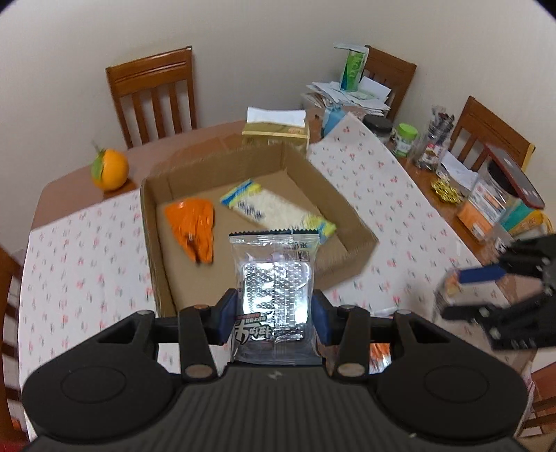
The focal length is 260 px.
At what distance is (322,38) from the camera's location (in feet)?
3.622

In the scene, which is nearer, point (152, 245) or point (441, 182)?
point (152, 245)

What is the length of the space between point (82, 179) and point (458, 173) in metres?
1.209

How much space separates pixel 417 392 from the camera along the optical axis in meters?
0.047

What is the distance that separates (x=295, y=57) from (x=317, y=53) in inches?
5.67

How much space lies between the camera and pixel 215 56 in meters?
0.986

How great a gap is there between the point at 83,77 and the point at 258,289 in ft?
4.056

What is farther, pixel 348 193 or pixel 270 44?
pixel 270 44

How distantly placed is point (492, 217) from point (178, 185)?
559 millimetres

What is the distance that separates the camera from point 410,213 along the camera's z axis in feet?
1.430

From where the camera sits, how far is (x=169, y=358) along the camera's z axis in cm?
26.1

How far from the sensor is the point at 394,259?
0.368 meters

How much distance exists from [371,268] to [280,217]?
0.153 metres

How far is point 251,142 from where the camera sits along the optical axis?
48.9 centimetres

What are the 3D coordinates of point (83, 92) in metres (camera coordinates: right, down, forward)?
(-0.850, -0.626, 0.783)

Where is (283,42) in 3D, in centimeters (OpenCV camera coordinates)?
(4.2, -96.7, 105.6)

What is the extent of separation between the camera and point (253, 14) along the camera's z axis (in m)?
0.888

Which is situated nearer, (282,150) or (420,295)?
(420,295)

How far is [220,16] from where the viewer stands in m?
0.835

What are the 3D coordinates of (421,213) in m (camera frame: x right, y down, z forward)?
(0.280, -0.038, 0.437)

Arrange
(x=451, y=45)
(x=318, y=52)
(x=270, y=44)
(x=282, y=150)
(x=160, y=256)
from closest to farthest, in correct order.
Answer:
(x=160, y=256) < (x=282, y=150) < (x=451, y=45) < (x=270, y=44) < (x=318, y=52)

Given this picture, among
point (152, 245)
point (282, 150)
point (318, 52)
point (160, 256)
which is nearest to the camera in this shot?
point (152, 245)

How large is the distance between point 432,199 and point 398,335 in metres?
0.500
